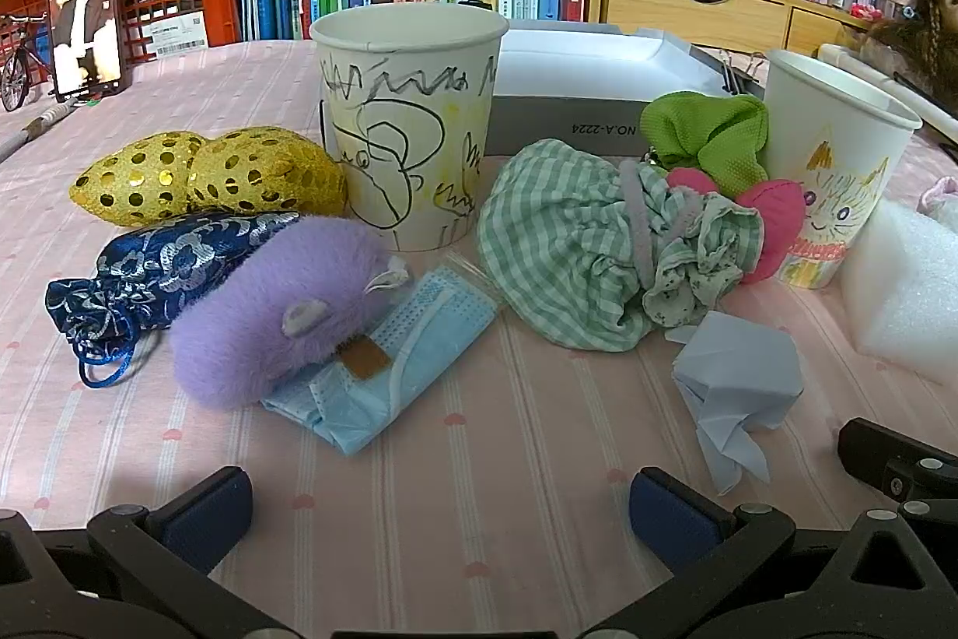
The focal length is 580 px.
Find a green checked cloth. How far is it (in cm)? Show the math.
Position in the image: (588, 248)
Edge pixels: (571, 349), (651, 164)
Apparent size = √((651 − 571)² + (349 − 164)²) = 202 px
Physical size ≈ 6.8 cm
Depth = focal length × physical size ÷ apparent size = 580 × 6.8 ÷ 202 = 19.5 cm
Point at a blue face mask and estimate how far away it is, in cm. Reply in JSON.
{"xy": [386, 359], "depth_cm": 17.3}
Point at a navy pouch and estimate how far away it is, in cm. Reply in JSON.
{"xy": [159, 274], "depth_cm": 18.0}
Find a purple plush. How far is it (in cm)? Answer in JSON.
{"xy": [276, 317], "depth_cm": 15.3}
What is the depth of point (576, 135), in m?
0.298
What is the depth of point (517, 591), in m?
0.133
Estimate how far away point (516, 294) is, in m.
0.199
